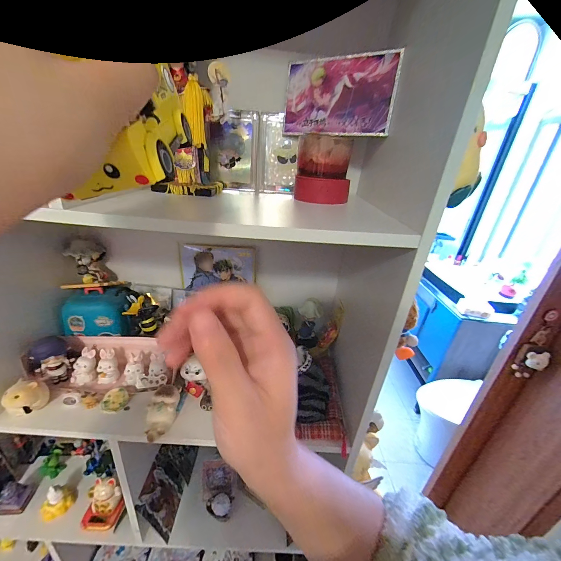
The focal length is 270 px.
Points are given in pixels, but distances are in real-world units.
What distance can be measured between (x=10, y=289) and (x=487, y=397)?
1.595 metres

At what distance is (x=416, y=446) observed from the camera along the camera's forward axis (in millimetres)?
1865

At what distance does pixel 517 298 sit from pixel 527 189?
0.846 m

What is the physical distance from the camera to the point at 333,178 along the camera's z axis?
37.2 cm

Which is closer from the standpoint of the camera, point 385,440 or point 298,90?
point 298,90

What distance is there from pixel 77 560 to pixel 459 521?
1625 mm

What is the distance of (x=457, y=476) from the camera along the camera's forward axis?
4.444 feet

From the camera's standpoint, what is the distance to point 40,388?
1.230 feet

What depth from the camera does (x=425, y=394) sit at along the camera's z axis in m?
1.731

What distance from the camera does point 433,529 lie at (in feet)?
0.791

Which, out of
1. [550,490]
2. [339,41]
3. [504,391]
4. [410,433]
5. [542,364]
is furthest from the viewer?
[410,433]

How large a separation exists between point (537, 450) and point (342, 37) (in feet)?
5.731

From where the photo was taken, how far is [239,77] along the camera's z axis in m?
0.388

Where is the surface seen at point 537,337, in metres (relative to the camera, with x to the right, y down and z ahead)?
(0.978, 0.218, 1.036)

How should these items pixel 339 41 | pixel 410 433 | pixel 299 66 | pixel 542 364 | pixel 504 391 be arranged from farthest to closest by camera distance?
pixel 410 433, pixel 504 391, pixel 542 364, pixel 339 41, pixel 299 66

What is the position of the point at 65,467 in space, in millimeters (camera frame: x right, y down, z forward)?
(-468, 406, 594)

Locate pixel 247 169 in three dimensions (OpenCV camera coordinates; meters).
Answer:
(-0.051, -0.173, 0.428)

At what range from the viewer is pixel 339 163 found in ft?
1.185

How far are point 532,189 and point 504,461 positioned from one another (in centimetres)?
194.7

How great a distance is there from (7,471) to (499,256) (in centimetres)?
293.5

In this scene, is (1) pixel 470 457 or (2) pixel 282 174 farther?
(1) pixel 470 457

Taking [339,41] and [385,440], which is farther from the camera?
[385,440]

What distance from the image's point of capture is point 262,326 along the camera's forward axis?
0.509 feet
